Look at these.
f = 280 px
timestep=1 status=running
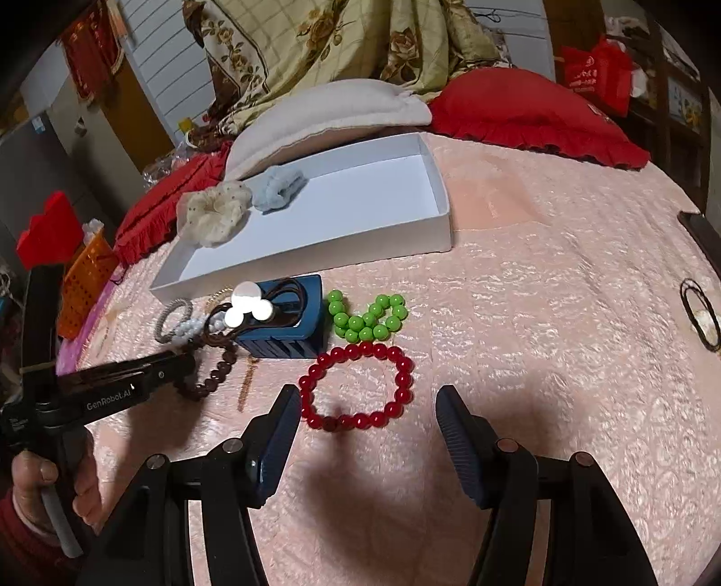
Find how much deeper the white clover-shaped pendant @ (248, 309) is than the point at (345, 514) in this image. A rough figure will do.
63 mm
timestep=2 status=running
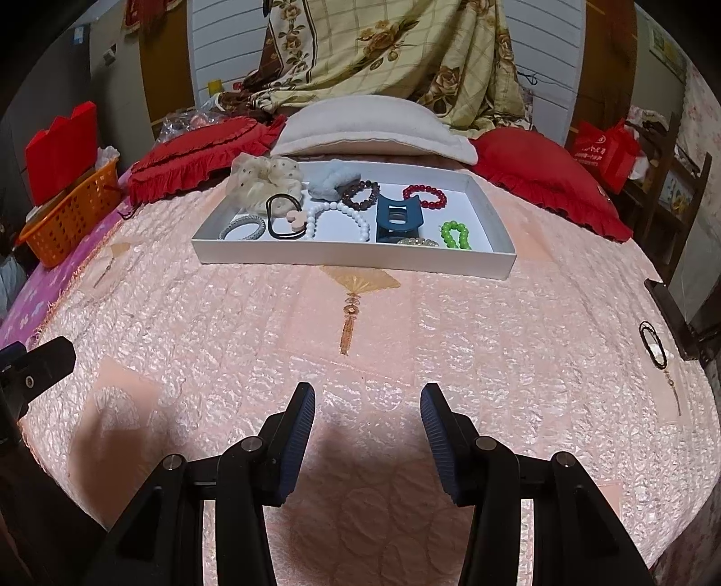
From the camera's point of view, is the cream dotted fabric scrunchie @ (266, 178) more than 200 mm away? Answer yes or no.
yes
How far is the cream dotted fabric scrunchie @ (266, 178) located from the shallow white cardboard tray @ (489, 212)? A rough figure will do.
299 mm
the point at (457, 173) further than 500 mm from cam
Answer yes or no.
no
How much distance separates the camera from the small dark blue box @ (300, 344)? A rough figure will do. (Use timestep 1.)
168 mm
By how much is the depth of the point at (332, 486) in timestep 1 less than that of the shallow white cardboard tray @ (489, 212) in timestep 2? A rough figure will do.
177 mm
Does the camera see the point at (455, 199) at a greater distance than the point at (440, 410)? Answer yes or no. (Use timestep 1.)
yes
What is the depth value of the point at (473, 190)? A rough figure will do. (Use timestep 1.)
232 mm
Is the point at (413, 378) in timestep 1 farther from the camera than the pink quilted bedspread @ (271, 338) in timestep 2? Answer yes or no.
no
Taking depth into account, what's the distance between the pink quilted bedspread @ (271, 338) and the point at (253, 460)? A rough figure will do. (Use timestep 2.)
149 mm
